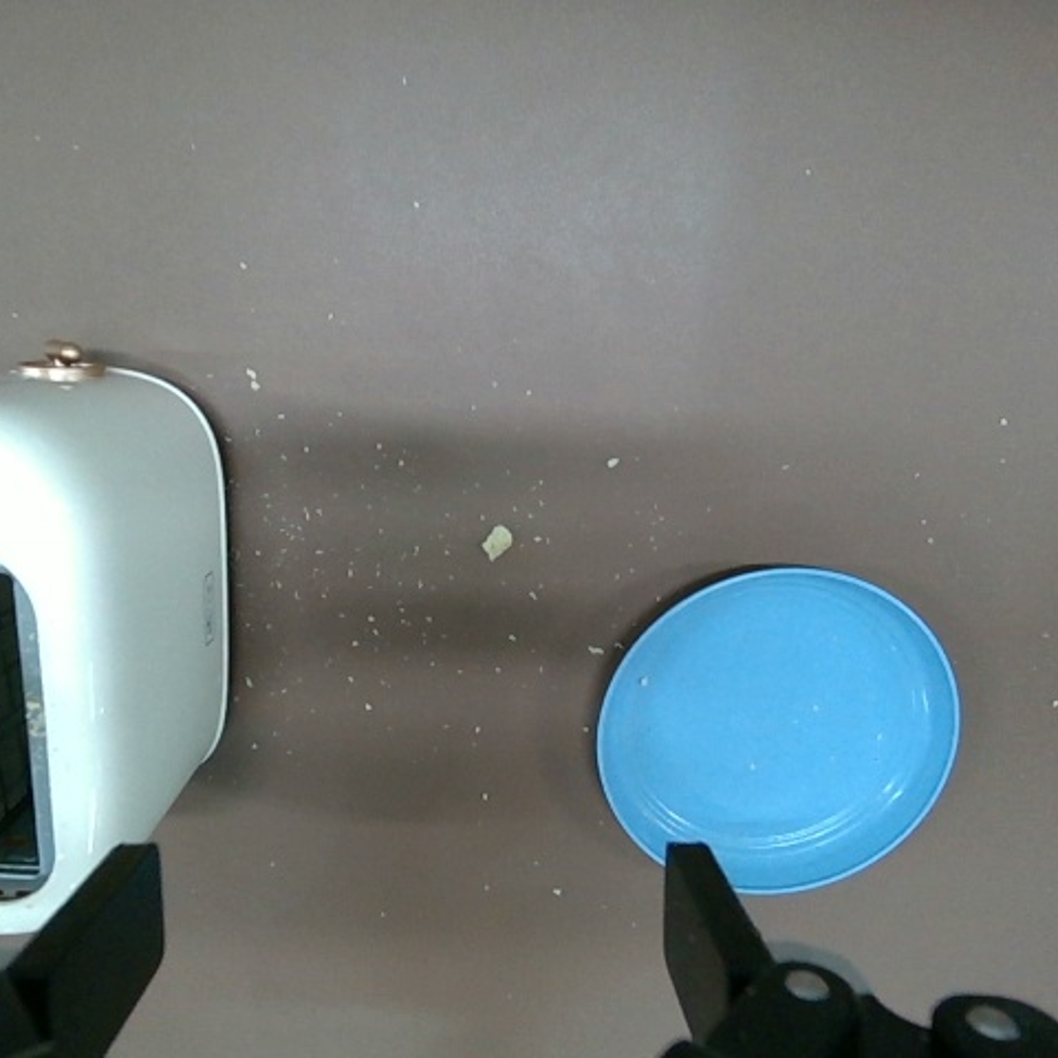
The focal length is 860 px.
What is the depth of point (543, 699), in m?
0.490
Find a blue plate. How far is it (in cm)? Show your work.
Position in the image: (779, 717)
Opposite edges: (598, 730), (957, 730)
Apparent size = 957 − 598 = 359 px
True size ≈ 19.7 cm
Distance = focal length × true size / apparent size = 860 × 19.7 / 359 = 47.2 cm
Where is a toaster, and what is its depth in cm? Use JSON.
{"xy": [45, 501], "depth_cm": 30.5}
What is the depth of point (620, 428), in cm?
45.0
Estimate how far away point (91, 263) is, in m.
0.434
